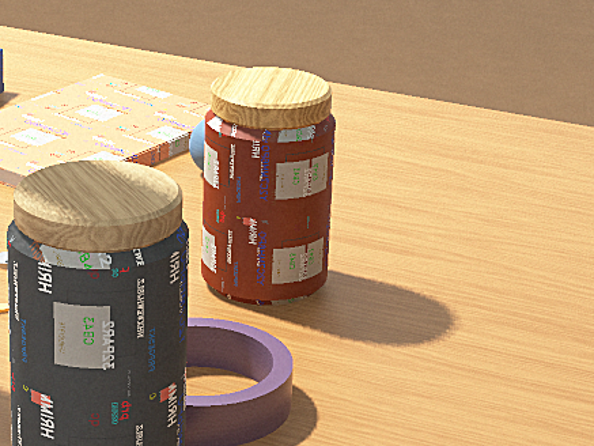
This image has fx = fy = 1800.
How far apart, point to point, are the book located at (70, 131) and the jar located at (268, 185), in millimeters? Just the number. 289
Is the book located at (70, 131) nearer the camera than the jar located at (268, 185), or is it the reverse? jar
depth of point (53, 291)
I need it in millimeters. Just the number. 752
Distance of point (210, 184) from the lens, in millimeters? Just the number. 1008
